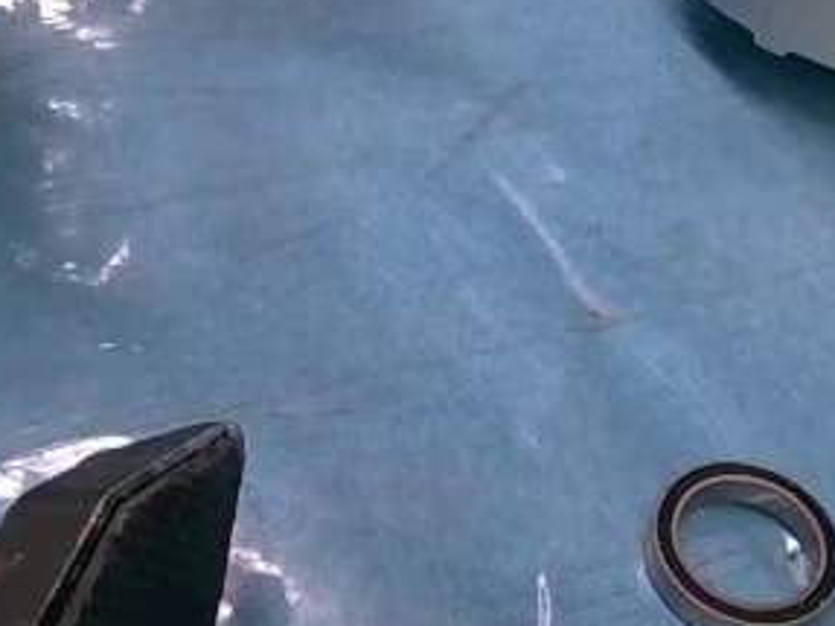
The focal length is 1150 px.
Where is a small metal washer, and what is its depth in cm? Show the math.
Location: (708, 609)
Edges: (673, 484), (811, 622)
Span in pixels = sqrt((811 - 673)^2 + (622 - 484)^2) = 195 px
Real span ≈ 2.0 cm
Depth = focal length * real span / span in pixels = 1150 * 2.0 / 195 = 11.8 cm
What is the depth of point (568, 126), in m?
0.174
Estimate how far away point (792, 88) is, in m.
0.186
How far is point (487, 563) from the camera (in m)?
0.120
